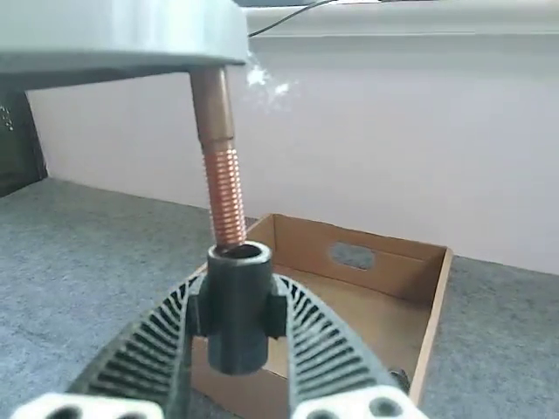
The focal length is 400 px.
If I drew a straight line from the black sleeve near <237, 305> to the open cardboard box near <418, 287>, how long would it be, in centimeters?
32.2 centimeters.
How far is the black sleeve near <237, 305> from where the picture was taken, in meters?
0.110 meters.
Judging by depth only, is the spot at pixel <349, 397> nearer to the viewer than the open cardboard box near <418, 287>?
Yes.
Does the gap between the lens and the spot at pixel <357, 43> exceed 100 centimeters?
No.
